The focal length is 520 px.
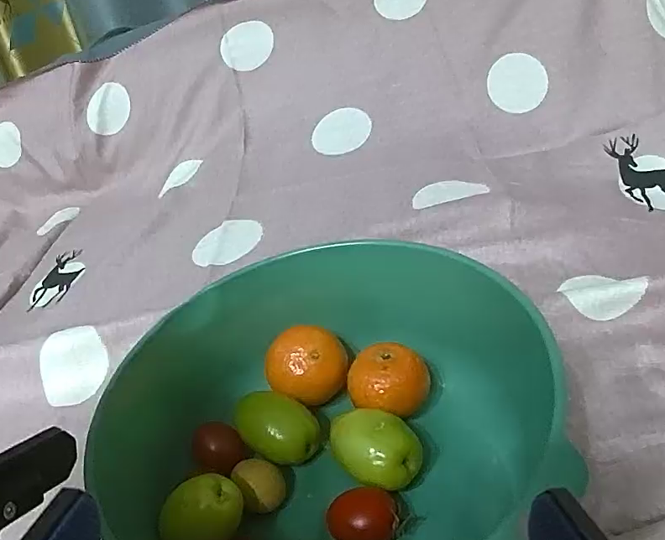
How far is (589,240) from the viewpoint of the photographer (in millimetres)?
359

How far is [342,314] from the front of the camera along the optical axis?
0.296 meters

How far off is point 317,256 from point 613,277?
0.206 m

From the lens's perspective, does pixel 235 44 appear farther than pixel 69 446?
Yes

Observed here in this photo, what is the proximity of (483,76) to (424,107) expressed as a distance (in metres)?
0.076

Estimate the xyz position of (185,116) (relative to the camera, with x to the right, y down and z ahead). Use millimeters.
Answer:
(-186, -201, 625)

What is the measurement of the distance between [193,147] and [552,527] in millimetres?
613

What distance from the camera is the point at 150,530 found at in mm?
201

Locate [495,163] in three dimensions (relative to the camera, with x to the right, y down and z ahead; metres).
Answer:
(0.156, -0.106, 0.475)

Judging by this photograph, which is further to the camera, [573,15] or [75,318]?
[573,15]

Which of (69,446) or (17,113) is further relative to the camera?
(17,113)

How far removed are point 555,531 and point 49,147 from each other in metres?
0.750

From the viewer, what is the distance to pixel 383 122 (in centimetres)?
55.8

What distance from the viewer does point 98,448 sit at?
20.0 centimetres

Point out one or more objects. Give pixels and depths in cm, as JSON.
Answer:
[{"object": "pink cloth", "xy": [569, 205], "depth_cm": 40.5}, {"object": "green bowl", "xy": [503, 336], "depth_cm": 23.2}]

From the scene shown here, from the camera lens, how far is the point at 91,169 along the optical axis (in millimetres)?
652

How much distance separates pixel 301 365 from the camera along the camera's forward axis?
0.898 ft

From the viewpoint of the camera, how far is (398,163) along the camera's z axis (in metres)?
0.510
